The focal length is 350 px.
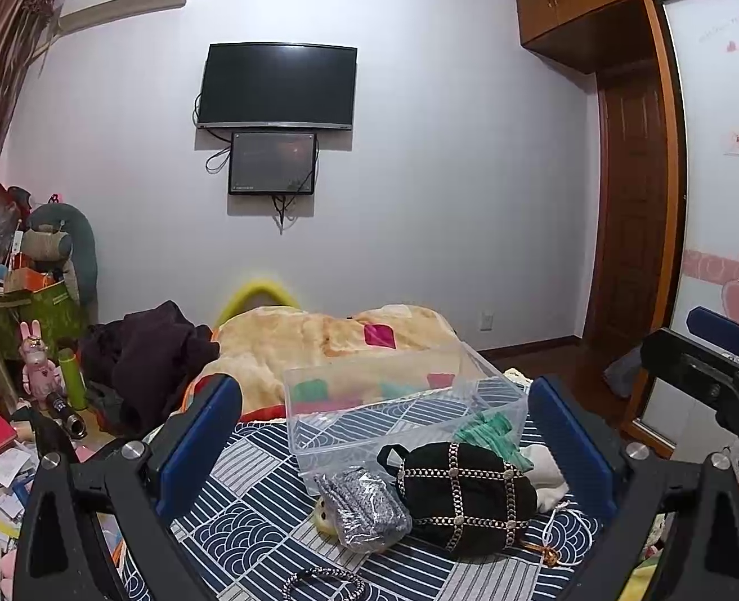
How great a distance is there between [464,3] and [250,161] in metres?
1.626

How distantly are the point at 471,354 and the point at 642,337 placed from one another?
200.8 centimetres

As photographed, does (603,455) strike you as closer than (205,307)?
Yes

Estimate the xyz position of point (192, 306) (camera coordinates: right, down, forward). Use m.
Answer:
(-0.885, 0.039, 1.574)

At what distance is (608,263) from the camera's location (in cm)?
196.7

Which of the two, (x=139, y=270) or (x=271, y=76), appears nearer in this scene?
(x=271, y=76)

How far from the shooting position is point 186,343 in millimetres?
742

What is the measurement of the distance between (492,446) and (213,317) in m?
1.607

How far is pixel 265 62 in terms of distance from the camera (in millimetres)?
1288

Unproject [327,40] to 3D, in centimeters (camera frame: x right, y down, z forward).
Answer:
(-23.3, -130.8, 138.4)

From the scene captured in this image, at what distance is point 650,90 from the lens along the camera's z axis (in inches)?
52.33

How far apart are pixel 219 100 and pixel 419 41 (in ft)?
3.626

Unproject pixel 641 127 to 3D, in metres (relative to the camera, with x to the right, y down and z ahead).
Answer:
(1.739, -1.083, 1.494)

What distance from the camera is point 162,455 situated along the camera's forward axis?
70 mm

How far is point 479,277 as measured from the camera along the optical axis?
6.429ft

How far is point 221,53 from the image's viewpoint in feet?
3.993

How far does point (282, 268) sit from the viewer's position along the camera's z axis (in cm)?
165.0

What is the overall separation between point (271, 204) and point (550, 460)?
5.094 ft

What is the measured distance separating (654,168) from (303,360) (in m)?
2.214

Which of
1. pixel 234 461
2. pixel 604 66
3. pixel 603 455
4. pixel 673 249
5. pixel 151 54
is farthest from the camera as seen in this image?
pixel 604 66

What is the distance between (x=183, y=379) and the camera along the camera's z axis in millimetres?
714

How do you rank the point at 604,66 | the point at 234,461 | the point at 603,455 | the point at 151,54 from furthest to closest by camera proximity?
the point at 604,66 → the point at 151,54 → the point at 234,461 → the point at 603,455
